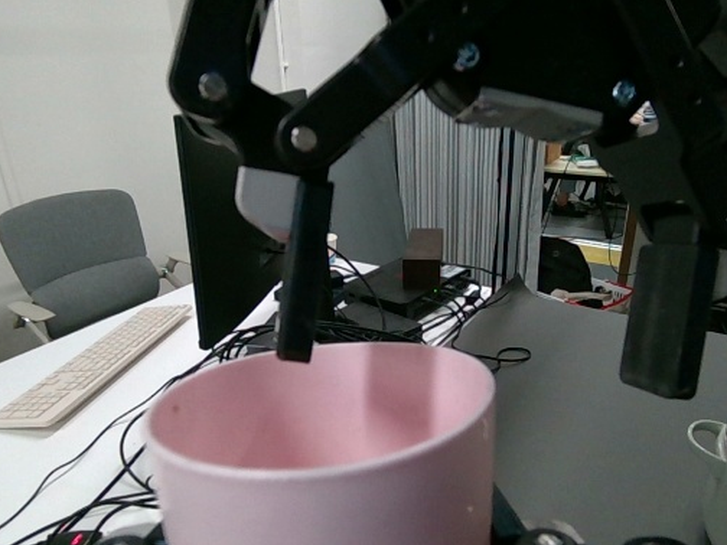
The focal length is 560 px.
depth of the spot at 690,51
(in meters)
0.134 meters
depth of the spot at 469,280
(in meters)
1.280 meters
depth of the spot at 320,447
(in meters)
0.152 meters
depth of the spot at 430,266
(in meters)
1.192 meters
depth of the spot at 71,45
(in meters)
2.173 meters
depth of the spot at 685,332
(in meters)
0.153 meters
